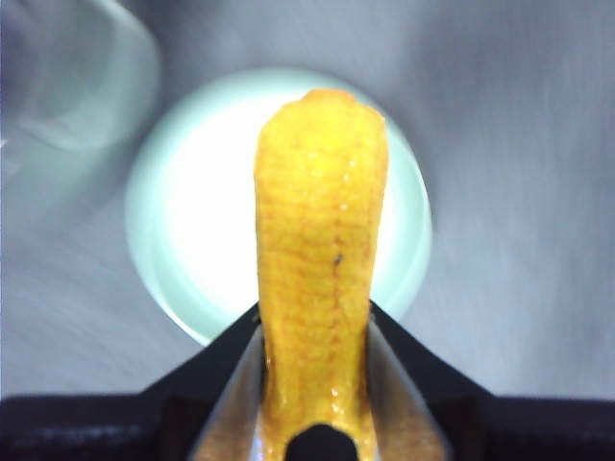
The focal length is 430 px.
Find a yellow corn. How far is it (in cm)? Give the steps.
Pixel: (321, 156)
Edge pixels: (258, 275), (371, 275)
Apparent size = 371 − 258 = 113 px
Physical size ≈ 2.8 cm
Depth = focal length × physical size ÷ apparent size = 430 × 2.8 ÷ 113 = 10.7 cm
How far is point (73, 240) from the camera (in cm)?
30.4
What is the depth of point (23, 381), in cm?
31.3
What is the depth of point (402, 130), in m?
0.32
